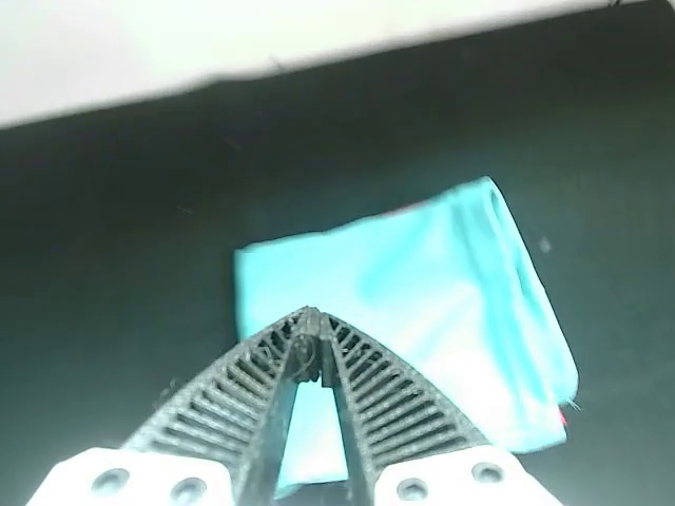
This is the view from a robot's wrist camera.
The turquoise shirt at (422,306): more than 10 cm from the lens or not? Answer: Yep.
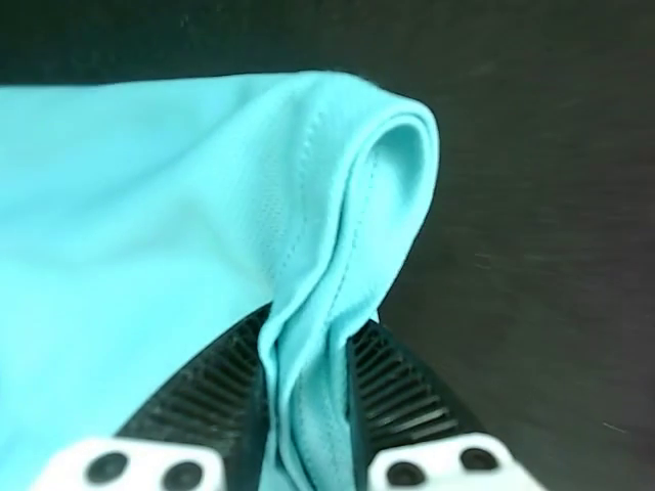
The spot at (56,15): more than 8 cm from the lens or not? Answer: Yep.
